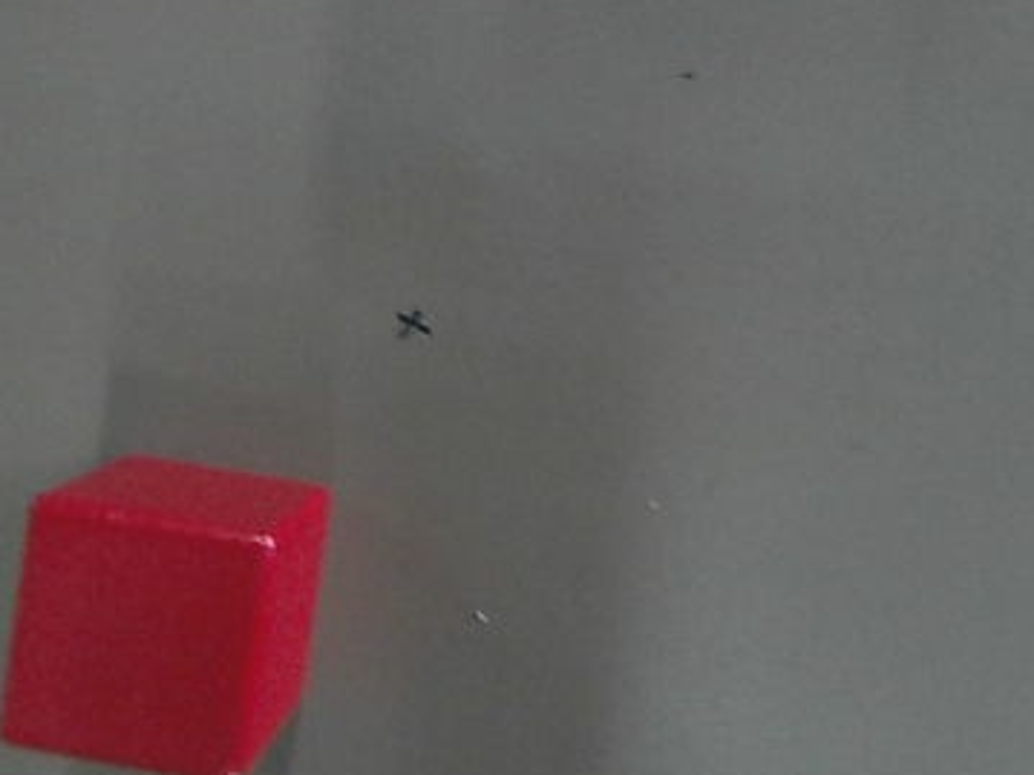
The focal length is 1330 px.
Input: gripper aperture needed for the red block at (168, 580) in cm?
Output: 6.2
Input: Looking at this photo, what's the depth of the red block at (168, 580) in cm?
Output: 26.3
